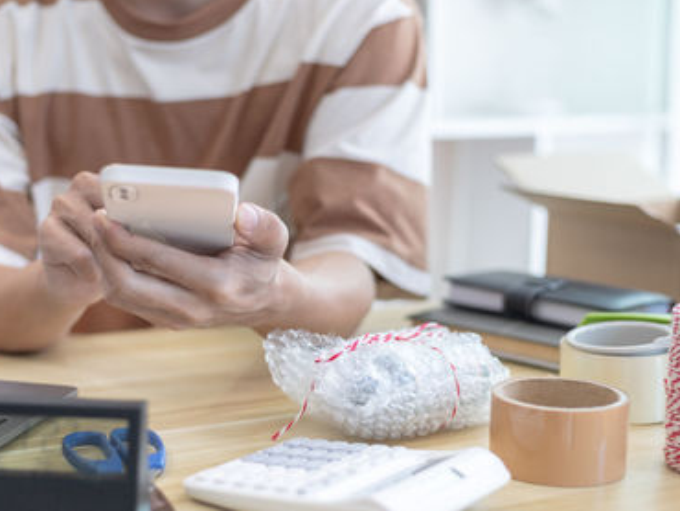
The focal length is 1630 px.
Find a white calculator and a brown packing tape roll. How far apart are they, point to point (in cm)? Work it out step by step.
White calculator: at (350, 478), depth ≈ 93.8 cm
Brown packing tape roll: at (559, 431), depth ≈ 98.1 cm
Difference in the image plane ≈ 12.9 cm
Depth difference = 98.1 - 93.8 = 4.3 cm
Distance = √(difference in the image plane² + depth difference²) = √(12.9² + 4.3²) = 13.6 cm
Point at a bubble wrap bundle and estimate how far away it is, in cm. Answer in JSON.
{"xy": [386, 379], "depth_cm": 106.4}
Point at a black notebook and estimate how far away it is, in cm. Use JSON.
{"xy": [546, 296], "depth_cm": 129.6}
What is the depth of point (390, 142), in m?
1.491
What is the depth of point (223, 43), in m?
1.582
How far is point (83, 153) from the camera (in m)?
1.594
